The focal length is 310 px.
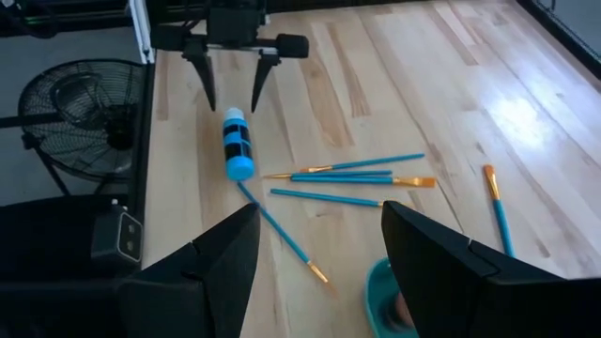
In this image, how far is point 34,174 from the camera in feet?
3.969

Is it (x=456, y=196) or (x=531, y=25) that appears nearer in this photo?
(x=456, y=196)

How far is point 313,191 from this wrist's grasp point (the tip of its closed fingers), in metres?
0.269

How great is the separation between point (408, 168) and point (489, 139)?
0.454 ft

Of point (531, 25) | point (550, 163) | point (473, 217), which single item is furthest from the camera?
point (531, 25)

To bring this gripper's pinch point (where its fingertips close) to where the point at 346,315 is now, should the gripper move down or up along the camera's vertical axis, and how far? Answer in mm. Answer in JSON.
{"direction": "down", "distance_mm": 131}

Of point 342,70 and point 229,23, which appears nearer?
point 229,23

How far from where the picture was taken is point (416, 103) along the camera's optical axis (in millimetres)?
464

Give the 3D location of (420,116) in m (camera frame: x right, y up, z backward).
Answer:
(0.178, 0.073, -0.450)

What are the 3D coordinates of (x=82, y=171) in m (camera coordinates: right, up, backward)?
(-0.790, -0.018, -1.104)

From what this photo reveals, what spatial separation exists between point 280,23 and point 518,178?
0.457 m

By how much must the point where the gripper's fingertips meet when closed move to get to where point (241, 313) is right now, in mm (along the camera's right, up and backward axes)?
(-27, -23, 24)

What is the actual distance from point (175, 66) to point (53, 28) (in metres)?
0.240

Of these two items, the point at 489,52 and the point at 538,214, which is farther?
the point at 489,52

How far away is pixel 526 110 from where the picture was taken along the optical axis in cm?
46.5

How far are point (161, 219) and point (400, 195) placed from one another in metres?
0.287

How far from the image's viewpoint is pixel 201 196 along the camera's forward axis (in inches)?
14.51

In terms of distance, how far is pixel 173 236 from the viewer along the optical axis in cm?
34.1

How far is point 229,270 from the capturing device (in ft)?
0.239

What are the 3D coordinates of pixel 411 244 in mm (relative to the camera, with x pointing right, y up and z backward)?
(31, -22, -84)

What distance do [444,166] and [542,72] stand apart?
292 millimetres

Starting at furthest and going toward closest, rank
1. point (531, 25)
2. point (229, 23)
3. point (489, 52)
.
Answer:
point (531, 25) > point (489, 52) > point (229, 23)

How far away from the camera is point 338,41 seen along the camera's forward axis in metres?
0.538

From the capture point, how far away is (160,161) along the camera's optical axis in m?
0.394

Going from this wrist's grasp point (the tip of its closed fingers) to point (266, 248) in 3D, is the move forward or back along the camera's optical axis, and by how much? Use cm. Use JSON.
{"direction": "forward", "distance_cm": 22.8}

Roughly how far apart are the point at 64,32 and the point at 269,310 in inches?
23.00

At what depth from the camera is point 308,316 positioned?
0.992 feet
